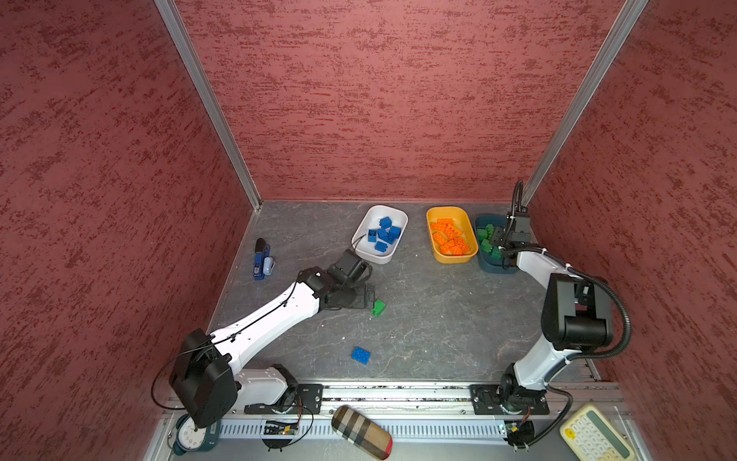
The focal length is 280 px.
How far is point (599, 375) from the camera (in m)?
0.84
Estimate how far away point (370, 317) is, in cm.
90.5
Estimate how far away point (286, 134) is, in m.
1.01
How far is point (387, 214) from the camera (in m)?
1.13
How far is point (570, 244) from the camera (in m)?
0.98
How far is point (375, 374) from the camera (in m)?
0.80
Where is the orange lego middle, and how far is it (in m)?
(450, 249), 1.079 m
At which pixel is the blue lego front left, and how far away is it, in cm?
(360, 355), 81.2 cm
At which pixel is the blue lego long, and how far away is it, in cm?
(385, 221), 114.2 cm
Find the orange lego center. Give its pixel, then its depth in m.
(438, 236), 1.098 m
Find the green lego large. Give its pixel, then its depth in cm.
(377, 306), 90.4 cm
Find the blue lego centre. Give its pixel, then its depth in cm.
(394, 232), 109.7 cm
